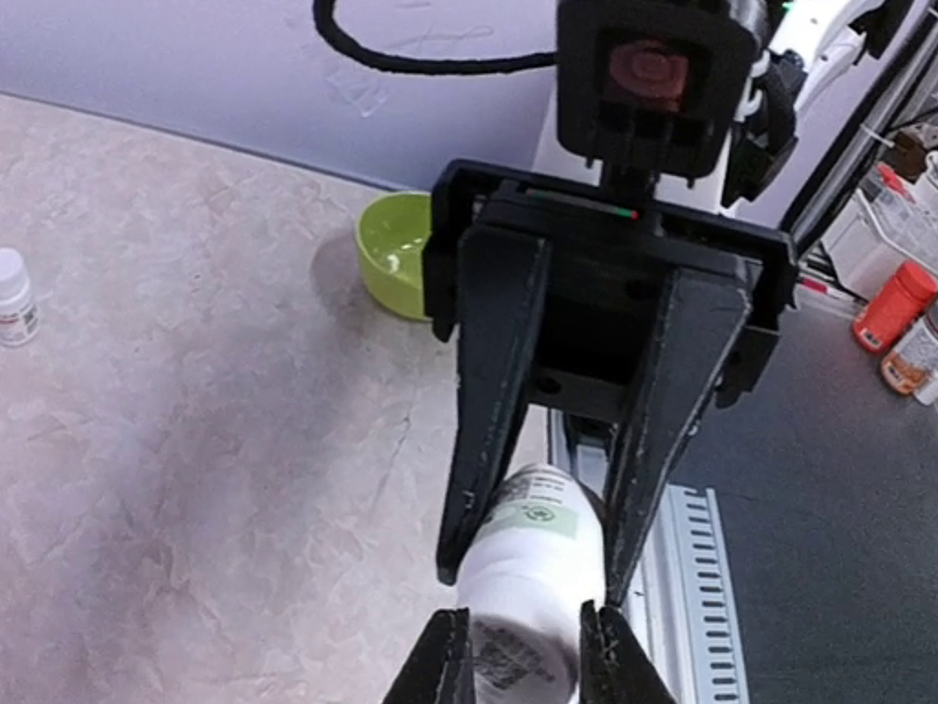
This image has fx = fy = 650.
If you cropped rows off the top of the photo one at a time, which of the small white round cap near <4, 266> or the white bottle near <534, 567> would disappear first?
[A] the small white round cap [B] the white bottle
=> A
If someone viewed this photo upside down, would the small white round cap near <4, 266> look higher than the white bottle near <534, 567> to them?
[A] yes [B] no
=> B
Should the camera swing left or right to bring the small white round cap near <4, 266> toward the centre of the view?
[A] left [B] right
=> A
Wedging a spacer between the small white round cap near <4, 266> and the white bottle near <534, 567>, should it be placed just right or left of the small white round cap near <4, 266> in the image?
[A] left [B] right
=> B
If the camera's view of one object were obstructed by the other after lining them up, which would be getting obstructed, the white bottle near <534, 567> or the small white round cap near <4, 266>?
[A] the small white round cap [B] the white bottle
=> A
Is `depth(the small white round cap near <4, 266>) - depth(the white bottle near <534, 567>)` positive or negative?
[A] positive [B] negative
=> A
